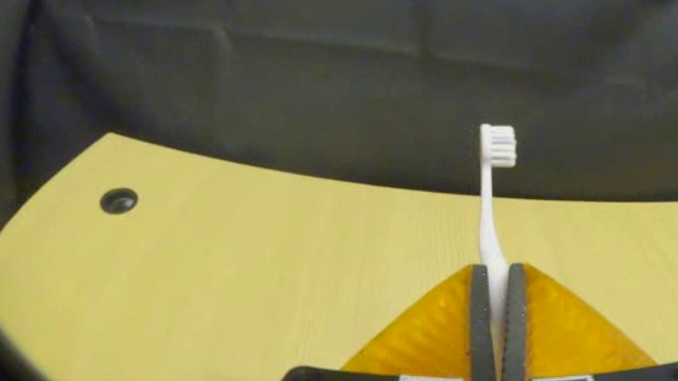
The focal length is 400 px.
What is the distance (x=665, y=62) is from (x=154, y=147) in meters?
0.897

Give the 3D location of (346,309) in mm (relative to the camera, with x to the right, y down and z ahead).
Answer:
(-2, 139, 392)

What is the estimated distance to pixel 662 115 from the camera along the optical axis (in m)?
0.481

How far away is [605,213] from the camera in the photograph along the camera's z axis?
0.499 m

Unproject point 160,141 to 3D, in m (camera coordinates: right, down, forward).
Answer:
(-0.367, -0.084, 0.728)

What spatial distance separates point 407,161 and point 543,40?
30.9cm

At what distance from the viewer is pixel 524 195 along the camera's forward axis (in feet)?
2.013

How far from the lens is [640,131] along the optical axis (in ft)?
1.669

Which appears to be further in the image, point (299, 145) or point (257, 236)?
point (299, 145)

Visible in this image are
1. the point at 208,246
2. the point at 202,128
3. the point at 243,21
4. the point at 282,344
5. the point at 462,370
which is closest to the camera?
the point at 462,370

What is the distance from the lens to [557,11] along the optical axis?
0.453m

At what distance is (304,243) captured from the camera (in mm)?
478

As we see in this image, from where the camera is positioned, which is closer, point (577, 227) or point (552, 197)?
point (577, 227)

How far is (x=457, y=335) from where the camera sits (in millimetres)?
98

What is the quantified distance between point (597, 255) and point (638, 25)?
0.419 meters

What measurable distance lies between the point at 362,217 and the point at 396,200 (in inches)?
2.59

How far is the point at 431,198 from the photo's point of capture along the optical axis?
557mm
